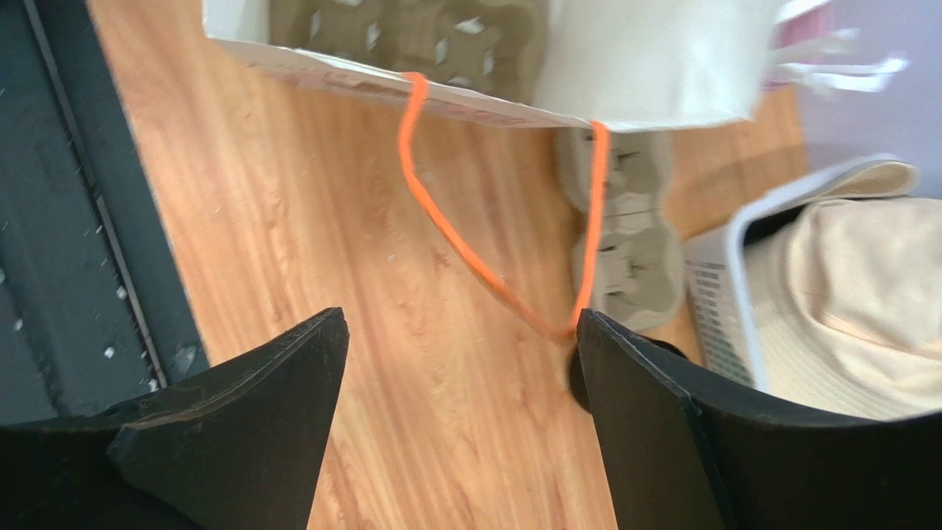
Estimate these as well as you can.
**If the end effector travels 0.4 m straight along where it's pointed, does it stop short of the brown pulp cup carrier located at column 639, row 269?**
No

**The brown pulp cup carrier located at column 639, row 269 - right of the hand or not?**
Yes

